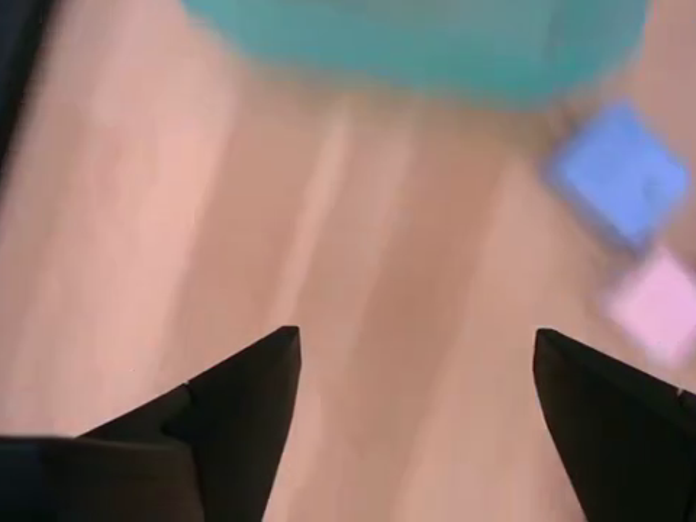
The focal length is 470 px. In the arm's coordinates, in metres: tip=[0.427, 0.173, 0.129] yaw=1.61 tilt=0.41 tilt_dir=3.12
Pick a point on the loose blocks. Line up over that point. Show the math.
Loose blocks: at (622, 171)
Spot straight below the gripper: (385, 317)
Offset right in the picture: about 0.110 m
Offset up in the picture: about 0.069 m
Picture right, in the arm's axes = (cos(yaw), sin(yaw)) = (cos(1.61), sin(1.61)) = (-0.039, 0.999)
Picture up, in the arm's axes = (-sin(yaw), cos(yaw)) = (-0.999, -0.039)
Move = offset right * picture right + offset up * picture up = 0.110 * (-0.039, 0.999) + 0.069 * (-0.999, -0.039) = (-0.073, 0.107) m
New position = tip + move = (0.427, 0.173) + (-0.073, 0.107) = (0.354, 0.280) m
Distance to move = sqrt((-0.073)^2 + 0.107^2) = 0.130 m
Lined up to begin with (within 0.02 m)? 0.130 >= 0.02, so no
